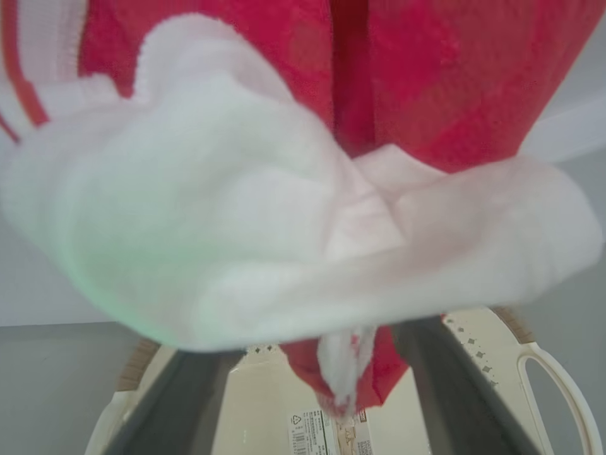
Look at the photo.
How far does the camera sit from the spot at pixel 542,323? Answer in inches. 16.1 inches
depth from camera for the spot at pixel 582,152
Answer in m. 0.128 meters
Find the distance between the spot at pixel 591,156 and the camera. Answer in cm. 13.0 centimeters
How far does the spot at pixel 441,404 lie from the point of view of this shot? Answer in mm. 58 millimeters
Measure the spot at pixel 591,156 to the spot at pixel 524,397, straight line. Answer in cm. 19.9 centimeters
